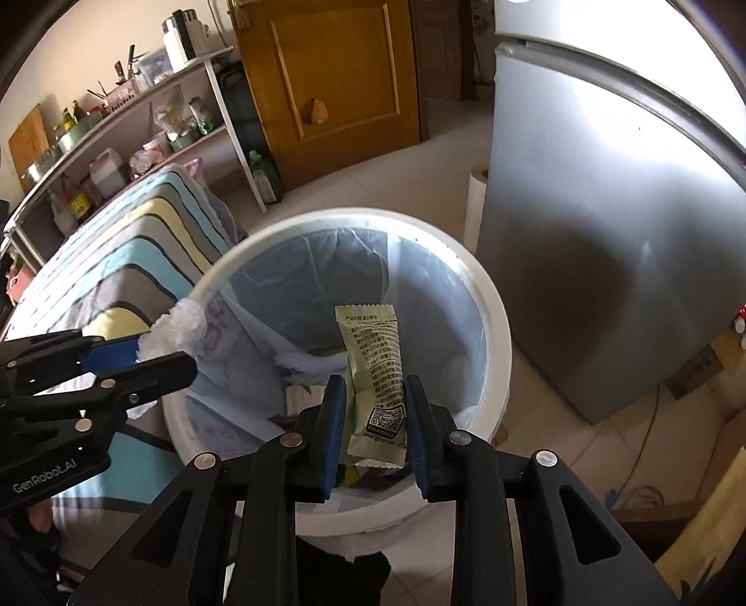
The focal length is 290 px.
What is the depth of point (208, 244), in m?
0.407
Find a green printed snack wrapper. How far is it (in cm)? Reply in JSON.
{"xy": [369, 329], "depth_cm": 13.1}
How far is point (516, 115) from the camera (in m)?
0.316
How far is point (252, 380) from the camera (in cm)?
25.8
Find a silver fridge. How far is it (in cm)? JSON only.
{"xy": [612, 249], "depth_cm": 28.7}
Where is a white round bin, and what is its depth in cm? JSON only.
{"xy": [301, 266], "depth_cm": 27.0}
